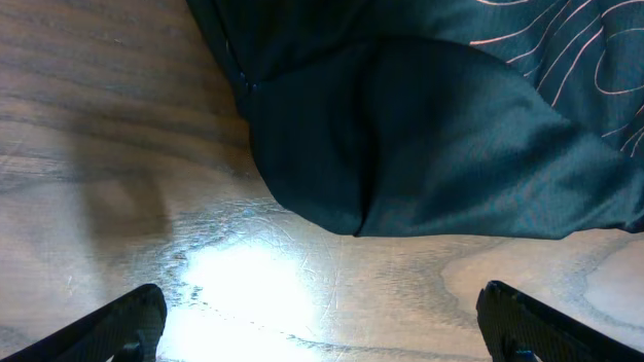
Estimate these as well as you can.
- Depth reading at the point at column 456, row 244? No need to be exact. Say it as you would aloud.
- Six inches
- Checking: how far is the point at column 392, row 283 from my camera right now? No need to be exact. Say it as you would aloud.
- Six inches
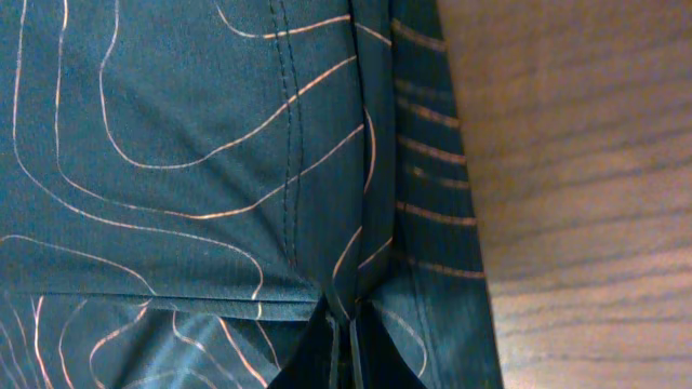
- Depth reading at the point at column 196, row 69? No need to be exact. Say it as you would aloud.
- Four inches
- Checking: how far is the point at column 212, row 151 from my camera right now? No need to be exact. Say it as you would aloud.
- Four inches
